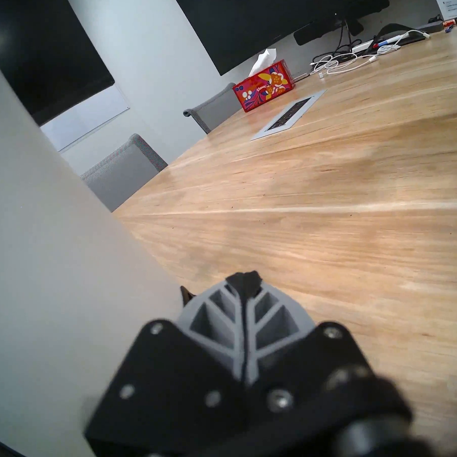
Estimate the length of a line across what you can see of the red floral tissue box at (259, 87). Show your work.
Real size ≈ 23.3 cm
Opposite edges: (238, 98), (289, 73)
Size in the image = √((289 - 238)² + (98 - 73)²) = 57 px
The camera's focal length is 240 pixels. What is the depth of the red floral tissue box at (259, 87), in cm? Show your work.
Distance = focal length × real size / size in the image = 240 × 23.3 / 57 = 98.1 cm
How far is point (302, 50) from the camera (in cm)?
124.4
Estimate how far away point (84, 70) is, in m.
0.301
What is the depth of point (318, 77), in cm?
90.1
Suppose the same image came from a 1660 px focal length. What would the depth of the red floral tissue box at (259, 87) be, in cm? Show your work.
Distance = focal length × real size / size in the image = 1660 × 23.3 / 57 = 678.6 cm
